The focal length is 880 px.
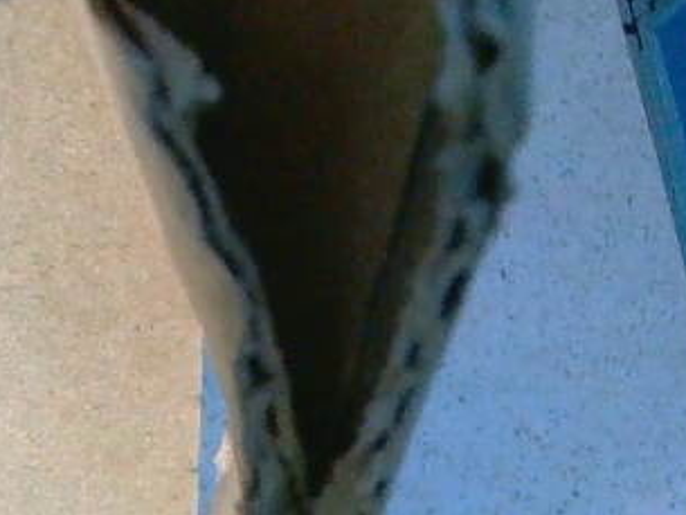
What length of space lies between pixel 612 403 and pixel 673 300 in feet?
0.240

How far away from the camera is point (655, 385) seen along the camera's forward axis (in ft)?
1.482

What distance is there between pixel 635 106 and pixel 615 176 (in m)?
0.051

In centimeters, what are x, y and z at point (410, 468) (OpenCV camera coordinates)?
(2.9, 9.3, 39.0)

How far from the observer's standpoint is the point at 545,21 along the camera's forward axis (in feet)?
1.675

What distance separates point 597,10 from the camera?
0.528 metres

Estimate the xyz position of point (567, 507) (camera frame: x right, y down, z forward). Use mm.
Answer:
(103, 115, 411)

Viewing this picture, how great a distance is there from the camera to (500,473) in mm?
405

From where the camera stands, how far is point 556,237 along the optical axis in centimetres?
46.2

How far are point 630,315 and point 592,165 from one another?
0.085 metres

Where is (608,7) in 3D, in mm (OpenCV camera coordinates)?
(156, -147, 532)

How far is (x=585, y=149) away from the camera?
488 millimetres

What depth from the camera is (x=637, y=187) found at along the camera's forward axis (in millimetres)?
492

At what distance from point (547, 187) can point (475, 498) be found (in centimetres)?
16.9

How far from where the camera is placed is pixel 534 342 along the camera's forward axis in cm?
43.5

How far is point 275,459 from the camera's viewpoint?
0.054 metres

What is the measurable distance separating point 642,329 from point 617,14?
195mm

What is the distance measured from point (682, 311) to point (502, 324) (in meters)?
0.109
